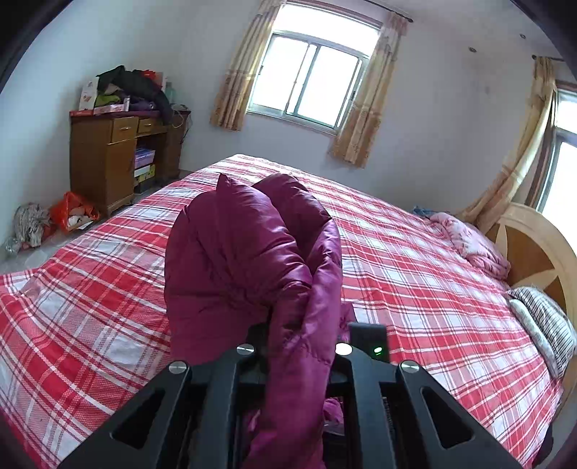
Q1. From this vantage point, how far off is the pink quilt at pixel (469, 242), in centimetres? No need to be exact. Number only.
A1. 104

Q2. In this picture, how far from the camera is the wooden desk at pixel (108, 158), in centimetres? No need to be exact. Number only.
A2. 111

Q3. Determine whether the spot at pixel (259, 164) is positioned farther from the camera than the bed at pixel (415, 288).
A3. yes

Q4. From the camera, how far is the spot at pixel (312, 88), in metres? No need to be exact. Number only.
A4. 1.94

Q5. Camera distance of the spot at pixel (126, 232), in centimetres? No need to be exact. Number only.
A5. 40

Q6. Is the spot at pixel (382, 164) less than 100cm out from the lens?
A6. no

